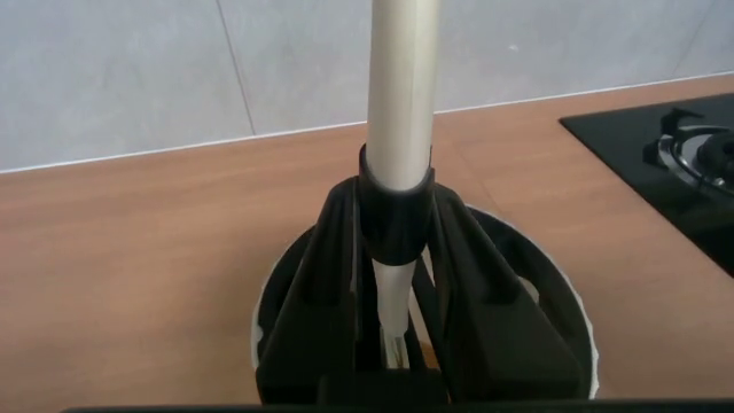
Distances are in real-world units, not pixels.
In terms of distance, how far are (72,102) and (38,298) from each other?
28.5 cm

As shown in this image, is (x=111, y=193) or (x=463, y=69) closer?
(x=111, y=193)

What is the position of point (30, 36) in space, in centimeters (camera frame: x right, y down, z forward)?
(-40.7, -21.5, 45.5)

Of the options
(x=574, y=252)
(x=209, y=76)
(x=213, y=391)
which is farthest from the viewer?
(x=209, y=76)

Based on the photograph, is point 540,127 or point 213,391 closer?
point 213,391

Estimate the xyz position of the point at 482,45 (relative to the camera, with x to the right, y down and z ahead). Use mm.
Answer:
(191, -263, 587)

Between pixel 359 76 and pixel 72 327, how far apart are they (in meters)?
0.478

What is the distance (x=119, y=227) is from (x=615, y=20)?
811mm

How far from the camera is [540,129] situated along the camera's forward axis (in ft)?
2.036

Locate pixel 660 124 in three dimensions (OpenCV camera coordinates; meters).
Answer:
(0.511, -0.148, 0.624)

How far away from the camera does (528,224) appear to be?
46.6cm

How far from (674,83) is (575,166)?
16.58 inches

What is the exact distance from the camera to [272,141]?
58.3cm

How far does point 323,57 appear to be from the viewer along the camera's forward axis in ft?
1.796

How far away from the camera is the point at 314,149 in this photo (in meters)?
0.571

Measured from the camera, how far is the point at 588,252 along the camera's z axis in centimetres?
43.6

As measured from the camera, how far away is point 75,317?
369 mm

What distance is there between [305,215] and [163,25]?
1.004ft

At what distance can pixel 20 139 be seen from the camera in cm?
53.7

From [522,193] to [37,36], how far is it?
0.651 m

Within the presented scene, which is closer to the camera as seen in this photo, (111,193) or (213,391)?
(213,391)

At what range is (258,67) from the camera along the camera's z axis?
53.7 cm

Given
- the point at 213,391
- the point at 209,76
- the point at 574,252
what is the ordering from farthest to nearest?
1. the point at 209,76
2. the point at 574,252
3. the point at 213,391
